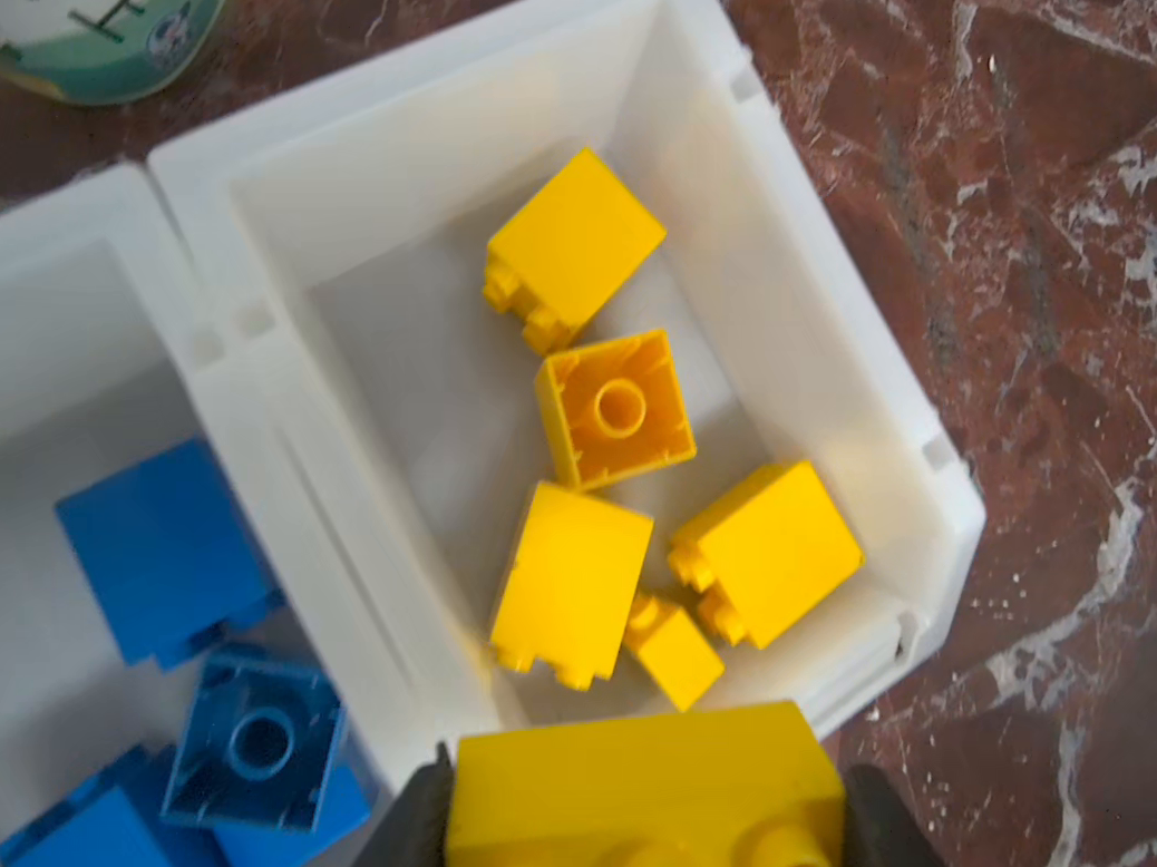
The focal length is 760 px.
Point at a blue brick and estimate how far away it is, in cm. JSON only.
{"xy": [156, 529], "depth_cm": 17.1}
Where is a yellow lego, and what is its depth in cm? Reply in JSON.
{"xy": [647, 840], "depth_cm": 8.1}
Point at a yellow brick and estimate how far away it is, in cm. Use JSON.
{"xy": [586, 538], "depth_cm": 19.2}
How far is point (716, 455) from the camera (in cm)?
23.5
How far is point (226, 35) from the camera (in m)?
0.222
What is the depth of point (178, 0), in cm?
19.9
